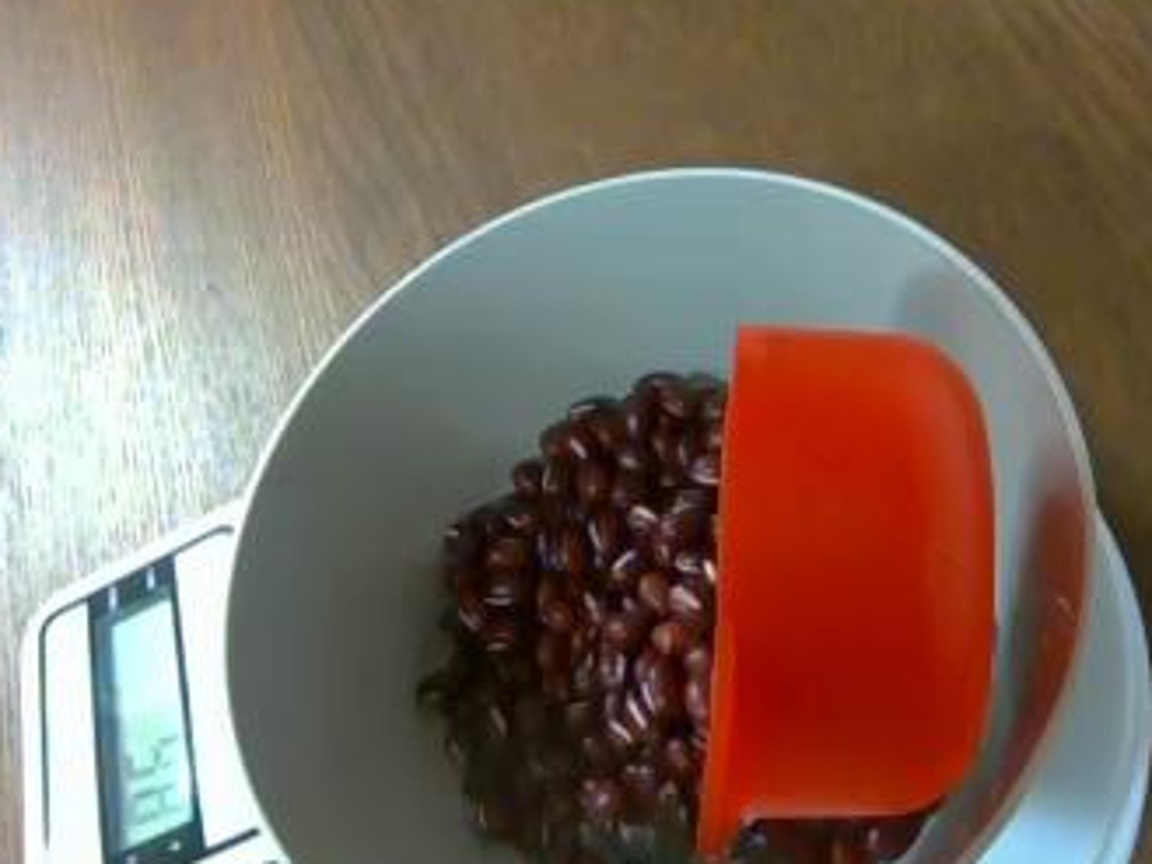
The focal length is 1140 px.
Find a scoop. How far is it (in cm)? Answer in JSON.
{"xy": [859, 487], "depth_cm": 11.2}
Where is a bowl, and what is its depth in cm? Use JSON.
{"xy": [593, 292], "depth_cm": 19.0}
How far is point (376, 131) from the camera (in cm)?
31.7
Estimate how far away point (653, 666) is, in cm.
17.3
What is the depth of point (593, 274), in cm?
18.7
